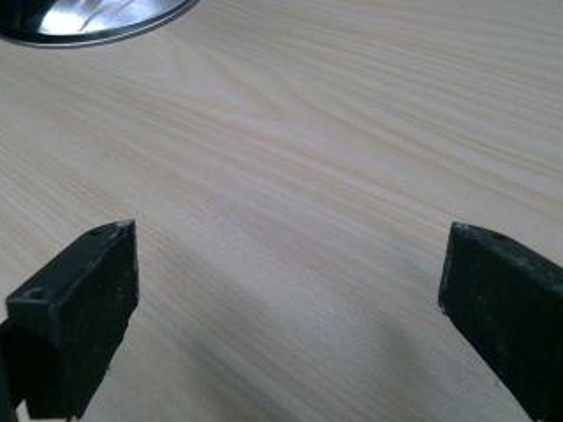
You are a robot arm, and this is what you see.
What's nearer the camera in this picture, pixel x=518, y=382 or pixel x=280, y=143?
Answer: pixel x=518, y=382
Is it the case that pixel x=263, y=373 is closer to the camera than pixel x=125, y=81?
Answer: yep
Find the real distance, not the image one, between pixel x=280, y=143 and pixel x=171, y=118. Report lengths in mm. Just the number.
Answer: 51
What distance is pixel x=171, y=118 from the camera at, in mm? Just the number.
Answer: 169
